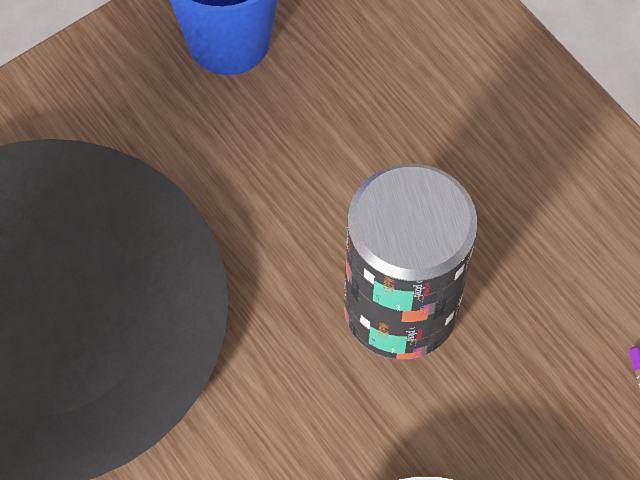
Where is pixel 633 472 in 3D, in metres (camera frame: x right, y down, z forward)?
(0.173, 0.129, 0.850)

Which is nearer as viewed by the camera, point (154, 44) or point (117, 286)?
point (117, 286)

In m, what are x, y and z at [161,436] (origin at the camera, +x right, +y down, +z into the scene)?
(-0.087, 0.107, 0.839)

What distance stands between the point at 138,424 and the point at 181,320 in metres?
0.066

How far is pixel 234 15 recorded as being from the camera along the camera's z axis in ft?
2.880

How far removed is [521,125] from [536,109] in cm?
1.5

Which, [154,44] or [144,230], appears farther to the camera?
[154,44]

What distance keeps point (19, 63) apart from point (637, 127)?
0.385 m

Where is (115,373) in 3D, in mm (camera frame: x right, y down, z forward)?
(-116, 75, 869)

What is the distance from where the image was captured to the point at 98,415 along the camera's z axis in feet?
2.802

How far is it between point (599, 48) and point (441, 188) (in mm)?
1082

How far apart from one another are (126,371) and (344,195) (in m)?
0.168

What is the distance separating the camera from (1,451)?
0.841 metres

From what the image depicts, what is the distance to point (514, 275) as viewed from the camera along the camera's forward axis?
0.899 m

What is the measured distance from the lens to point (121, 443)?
840 millimetres

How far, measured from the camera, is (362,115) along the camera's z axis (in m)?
0.944

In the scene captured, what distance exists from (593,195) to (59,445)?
1.136 feet

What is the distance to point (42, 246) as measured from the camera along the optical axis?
0.902 metres

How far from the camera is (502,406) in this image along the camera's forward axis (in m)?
0.865

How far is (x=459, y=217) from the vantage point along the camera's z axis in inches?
30.69

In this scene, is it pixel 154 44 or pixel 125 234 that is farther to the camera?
pixel 154 44
